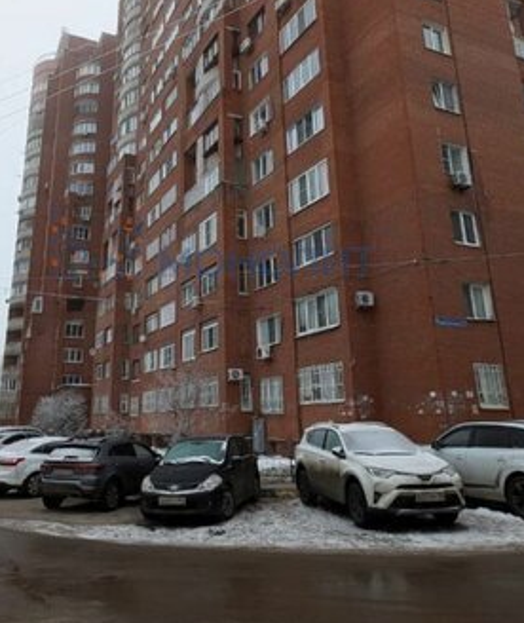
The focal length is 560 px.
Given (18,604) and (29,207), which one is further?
(29,207)

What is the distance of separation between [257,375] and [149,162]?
23.3m

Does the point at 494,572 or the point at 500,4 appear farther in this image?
the point at 500,4

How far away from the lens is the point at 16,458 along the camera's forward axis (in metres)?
14.2

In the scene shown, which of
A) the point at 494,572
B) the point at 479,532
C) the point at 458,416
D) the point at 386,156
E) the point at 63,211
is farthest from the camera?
the point at 63,211

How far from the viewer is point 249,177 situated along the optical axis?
97.8 ft

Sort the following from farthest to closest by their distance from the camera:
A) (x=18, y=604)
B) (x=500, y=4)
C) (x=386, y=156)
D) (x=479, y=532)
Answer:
(x=500, y=4)
(x=386, y=156)
(x=479, y=532)
(x=18, y=604)

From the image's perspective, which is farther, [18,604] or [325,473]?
[325,473]

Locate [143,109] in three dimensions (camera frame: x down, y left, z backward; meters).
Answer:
(-17.61, 10.60, -48.35)

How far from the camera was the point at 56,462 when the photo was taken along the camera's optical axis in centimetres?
1218

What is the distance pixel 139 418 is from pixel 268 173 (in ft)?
61.1

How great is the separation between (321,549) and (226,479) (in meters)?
2.88

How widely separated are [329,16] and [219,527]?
76.9ft

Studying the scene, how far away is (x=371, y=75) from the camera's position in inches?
945

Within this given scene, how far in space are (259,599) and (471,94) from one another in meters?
23.5

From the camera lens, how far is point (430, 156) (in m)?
21.8

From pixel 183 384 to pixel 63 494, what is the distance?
16.2m

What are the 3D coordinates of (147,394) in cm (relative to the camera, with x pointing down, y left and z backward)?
(546, 767, -3572)

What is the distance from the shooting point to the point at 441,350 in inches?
775

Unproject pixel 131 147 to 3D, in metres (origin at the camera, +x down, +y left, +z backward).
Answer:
(-14.91, 12.08, -50.24)

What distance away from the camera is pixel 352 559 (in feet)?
24.5

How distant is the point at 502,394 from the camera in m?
20.3

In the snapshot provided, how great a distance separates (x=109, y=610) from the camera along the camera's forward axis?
4.94m
